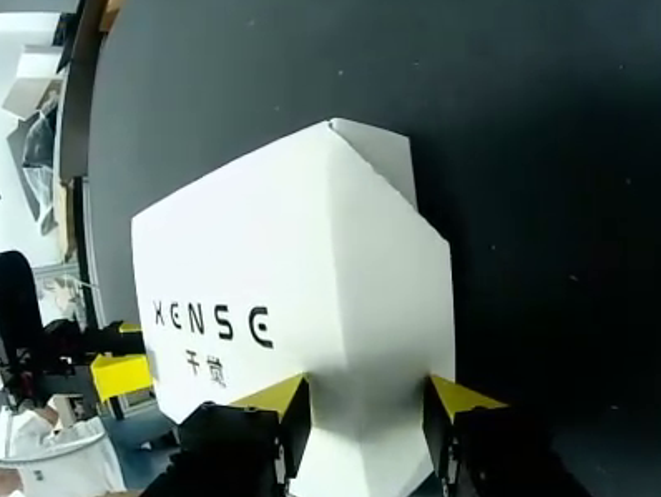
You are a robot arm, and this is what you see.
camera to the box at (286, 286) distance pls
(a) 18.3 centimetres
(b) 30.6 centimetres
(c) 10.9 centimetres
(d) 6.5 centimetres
c
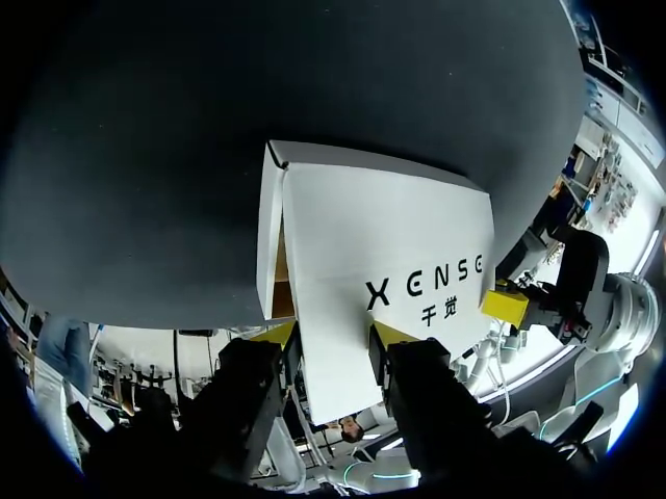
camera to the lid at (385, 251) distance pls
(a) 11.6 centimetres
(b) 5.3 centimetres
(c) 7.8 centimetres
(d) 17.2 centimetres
a
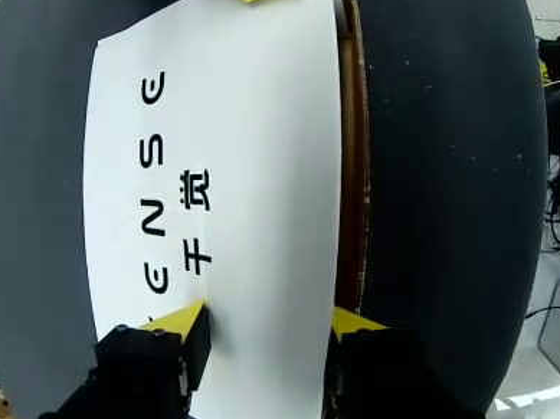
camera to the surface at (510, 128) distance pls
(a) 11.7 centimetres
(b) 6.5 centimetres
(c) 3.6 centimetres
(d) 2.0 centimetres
a
